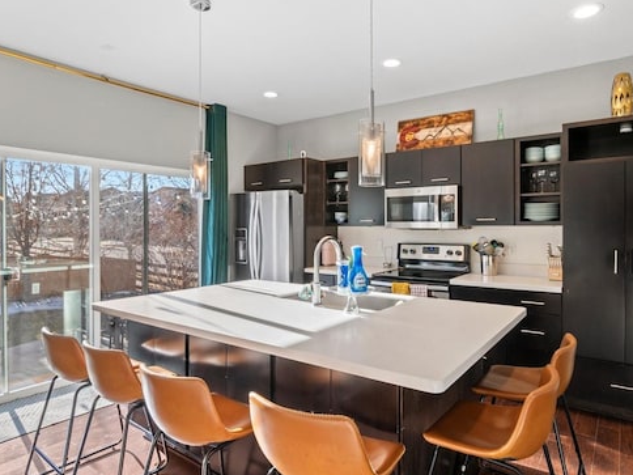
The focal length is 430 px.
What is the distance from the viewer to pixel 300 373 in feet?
6.34

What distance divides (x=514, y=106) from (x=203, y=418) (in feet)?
12.6

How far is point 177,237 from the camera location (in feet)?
15.3

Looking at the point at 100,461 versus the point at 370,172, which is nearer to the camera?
the point at 370,172

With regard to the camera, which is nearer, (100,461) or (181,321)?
(181,321)

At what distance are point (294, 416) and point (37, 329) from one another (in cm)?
332

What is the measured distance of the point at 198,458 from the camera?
8.41 ft

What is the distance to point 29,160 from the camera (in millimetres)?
3563

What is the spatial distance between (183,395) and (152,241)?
3.10 metres

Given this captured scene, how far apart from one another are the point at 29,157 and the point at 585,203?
14.5 ft

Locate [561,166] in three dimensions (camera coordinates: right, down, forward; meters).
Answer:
(1.94, -0.56, 3.30)

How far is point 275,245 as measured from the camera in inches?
187

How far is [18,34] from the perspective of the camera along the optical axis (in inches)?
120

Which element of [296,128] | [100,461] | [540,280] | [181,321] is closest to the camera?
[181,321]

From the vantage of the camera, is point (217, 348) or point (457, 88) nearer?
point (217, 348)

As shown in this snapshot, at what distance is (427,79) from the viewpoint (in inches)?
155

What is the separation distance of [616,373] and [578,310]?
19.2 inches

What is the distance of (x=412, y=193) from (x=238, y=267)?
2249mm

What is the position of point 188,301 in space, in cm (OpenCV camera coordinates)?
(-78, 39, 265)

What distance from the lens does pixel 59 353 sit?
229 centimetres

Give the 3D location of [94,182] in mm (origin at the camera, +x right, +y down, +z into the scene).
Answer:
(-2028, -506, 3956)

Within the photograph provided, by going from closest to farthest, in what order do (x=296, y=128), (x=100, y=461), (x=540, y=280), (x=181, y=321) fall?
(x=181, y=321) < (x=100, y=461) < (x=540, y=280) < (x=296, y=128)

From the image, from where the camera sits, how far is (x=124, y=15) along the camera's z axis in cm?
275
